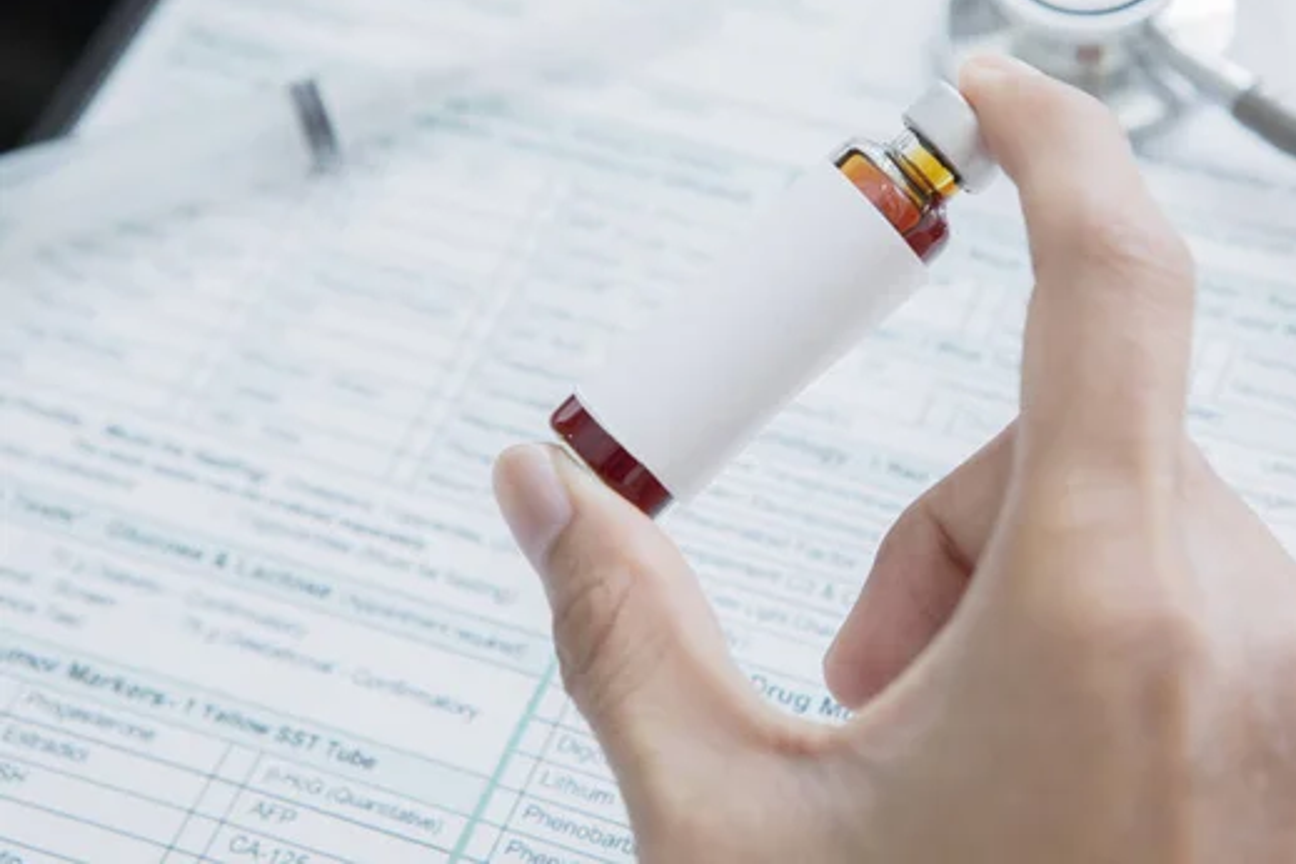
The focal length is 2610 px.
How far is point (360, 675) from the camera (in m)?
0.367
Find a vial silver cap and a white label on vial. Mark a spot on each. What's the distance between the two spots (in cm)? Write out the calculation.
Vial silver cap: pixel (952, 133), depth: about 30.9 cm
White label on vial: pixel (752, 330), depth: about 30.6 cm
Difference in the image plane: about 3.3 cm
Depth difference = 30.9 - 30.6 = 0.3 cm
Straight-line distance = sqrt(difference in the image plane^2 + depth difference^2) = sqrt(3.3^2 + 0.3^2) = 3.3 cm
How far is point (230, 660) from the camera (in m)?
0.369
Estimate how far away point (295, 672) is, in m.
0.367
